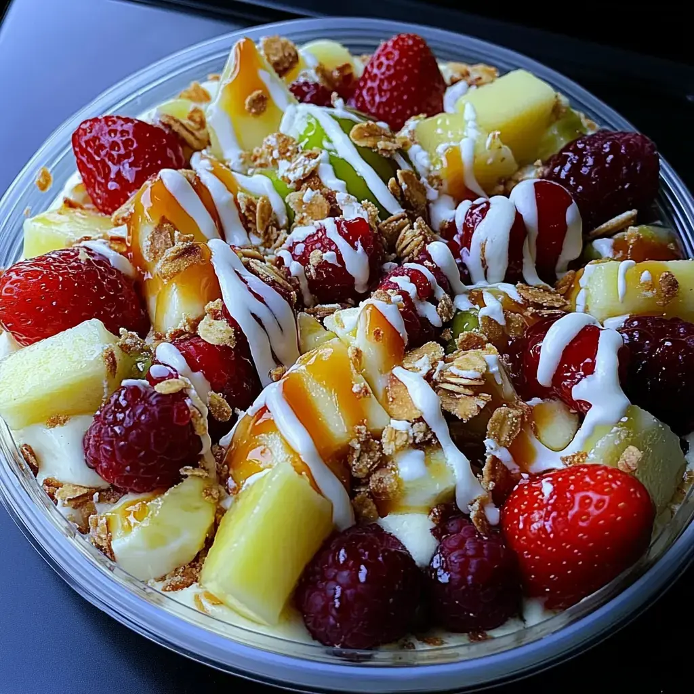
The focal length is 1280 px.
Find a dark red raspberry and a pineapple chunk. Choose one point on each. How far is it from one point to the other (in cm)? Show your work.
Dark red raspberry: pixel (358, 589), depth ≈ 24.2 cm
Pineapple chunk: pixel (266, 543), depth ≈ 24.7 cm
Gap in the image plane ≈ 1.9 cm
Depth gap = 24.7 - 24.2 = 0.5 cm
Straight-line distance = √(gap in the image plane² + depth gap²) = √(1.9² + 0.5²) = 2.0 cm
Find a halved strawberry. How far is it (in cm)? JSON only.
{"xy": [400, 82], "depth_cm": 33.7}
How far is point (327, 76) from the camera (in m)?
0.352
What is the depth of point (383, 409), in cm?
26.8
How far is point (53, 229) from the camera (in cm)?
30.8
